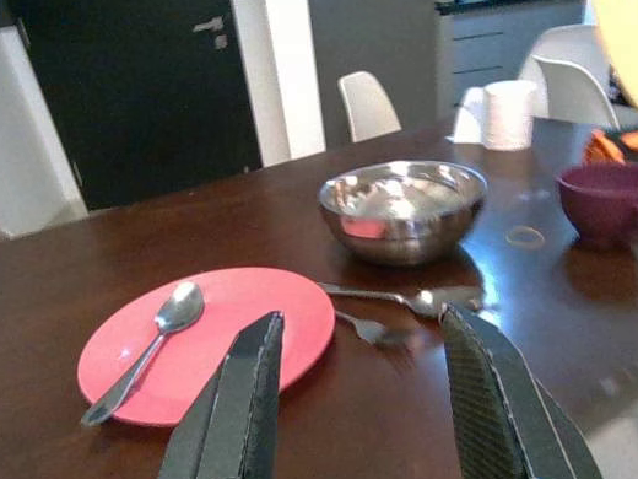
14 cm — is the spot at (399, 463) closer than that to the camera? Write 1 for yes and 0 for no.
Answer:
0
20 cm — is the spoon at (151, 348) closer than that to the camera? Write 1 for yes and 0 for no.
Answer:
0
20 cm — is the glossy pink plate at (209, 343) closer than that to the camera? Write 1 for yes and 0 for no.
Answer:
0
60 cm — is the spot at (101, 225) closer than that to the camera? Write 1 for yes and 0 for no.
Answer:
0
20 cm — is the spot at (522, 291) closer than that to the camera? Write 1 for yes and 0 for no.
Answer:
0
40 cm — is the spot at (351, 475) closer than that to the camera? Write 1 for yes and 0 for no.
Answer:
1
